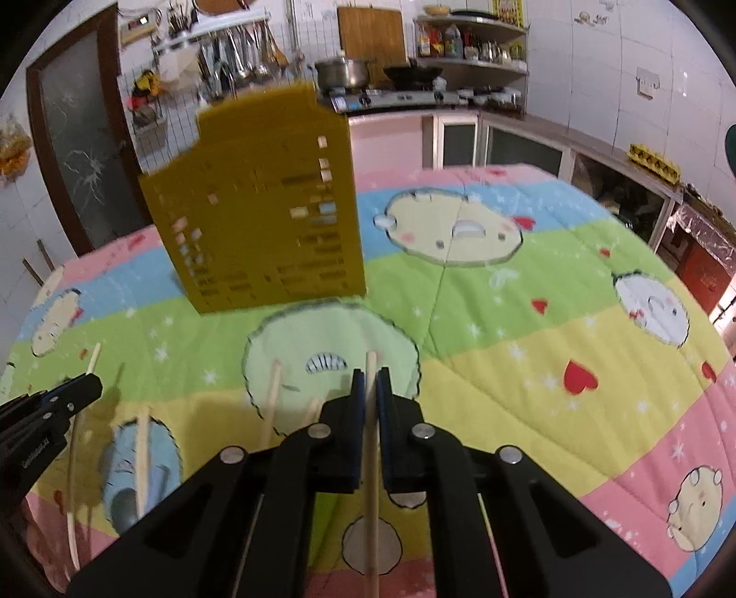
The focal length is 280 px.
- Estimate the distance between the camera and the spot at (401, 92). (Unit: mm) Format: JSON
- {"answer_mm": 1029}
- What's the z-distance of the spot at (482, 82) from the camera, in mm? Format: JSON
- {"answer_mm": 1438}
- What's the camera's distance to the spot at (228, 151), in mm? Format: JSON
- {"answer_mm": 138}
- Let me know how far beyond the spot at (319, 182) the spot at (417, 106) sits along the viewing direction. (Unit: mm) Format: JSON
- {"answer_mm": 925}
